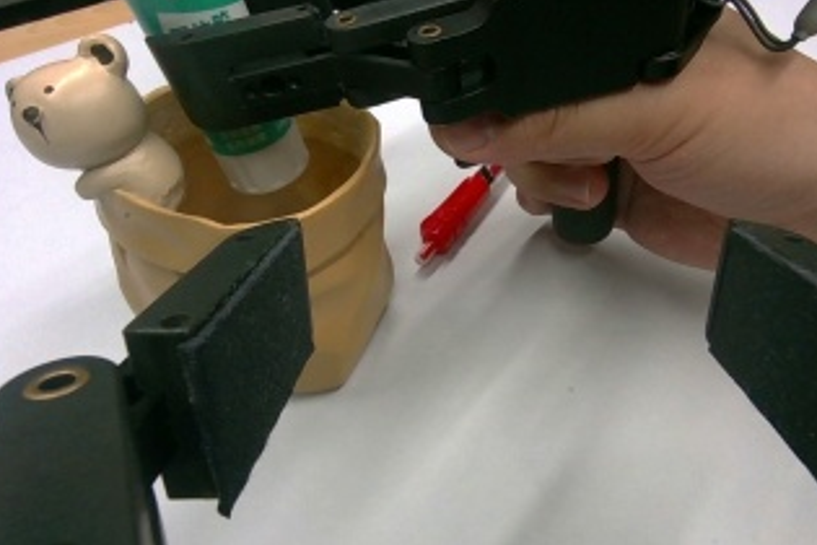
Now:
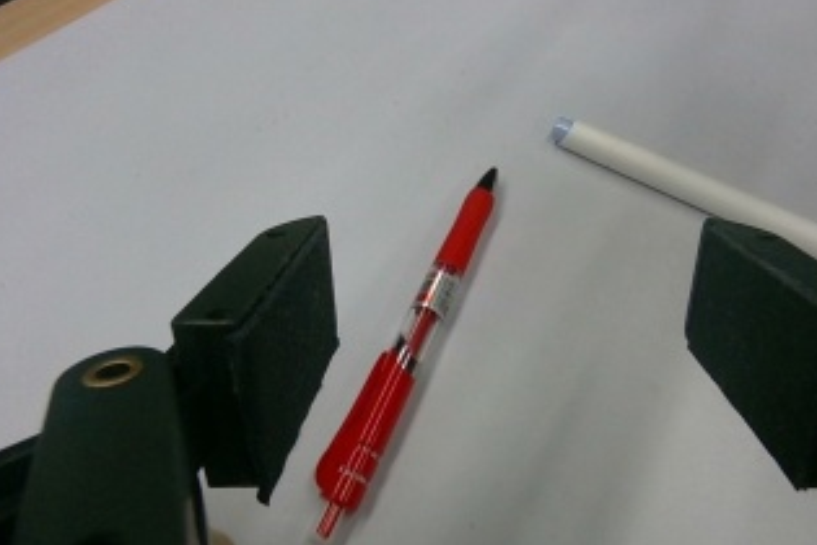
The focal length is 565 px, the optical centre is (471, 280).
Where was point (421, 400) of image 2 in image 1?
[493, 207]
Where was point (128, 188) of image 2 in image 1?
hidden
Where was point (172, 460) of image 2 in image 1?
on the gripper
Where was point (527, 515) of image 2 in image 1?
[563, 269]
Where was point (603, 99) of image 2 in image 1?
hidden
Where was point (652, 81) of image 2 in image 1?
hidden
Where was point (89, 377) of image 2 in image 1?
on the gripper
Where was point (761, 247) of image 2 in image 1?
on the gripper
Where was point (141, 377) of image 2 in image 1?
on the gripper
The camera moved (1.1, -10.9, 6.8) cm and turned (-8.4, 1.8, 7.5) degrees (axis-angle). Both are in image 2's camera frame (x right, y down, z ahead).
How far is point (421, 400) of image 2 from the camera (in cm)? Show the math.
Same point in image 1: (493, 207)
Lens distortion: small
Corrected for the turn = (493, 207) rotated by (8.4, -1.8, -7.5) degrees = (460, 120)
Shift in y = 120 - 400 = -280 px
Pixels from centre = 120 - 280 = -160 px
Depth = (focal length * move down - pixels from centre * move ahead) / shift = (565 * (-10.9) - (-160) * 6.8) / (-280) = (-6158.5 - (-1088)) / (-280) = -5070.5 / (-280) = 18.1 cm
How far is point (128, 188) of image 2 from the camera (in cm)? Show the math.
Same point in image 1: hidden, so can't triangulate
Depth: about 23.6 cm
